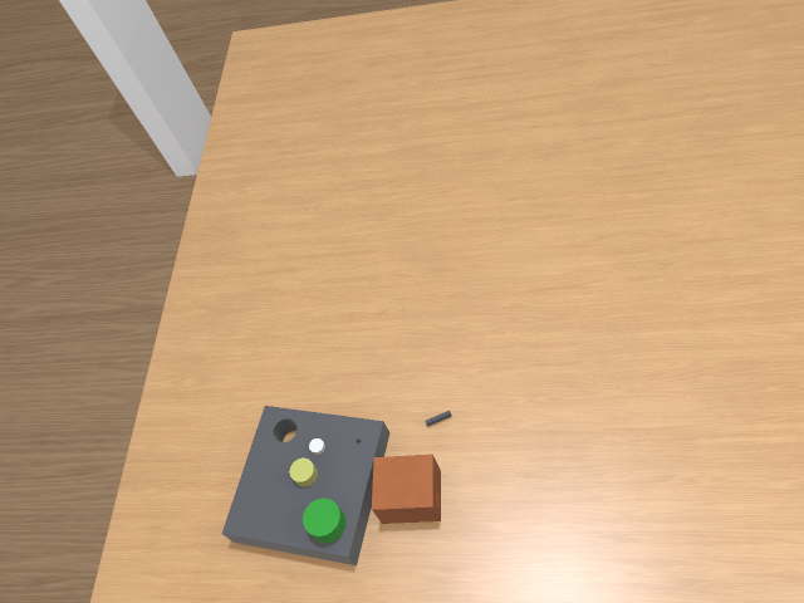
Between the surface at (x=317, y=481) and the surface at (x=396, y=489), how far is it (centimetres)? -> 10.6
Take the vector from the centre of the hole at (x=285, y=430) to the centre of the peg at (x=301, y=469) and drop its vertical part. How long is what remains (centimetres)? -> 7.0
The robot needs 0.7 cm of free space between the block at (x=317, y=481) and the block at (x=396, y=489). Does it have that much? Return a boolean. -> False
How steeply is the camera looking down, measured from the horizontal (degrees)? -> 55
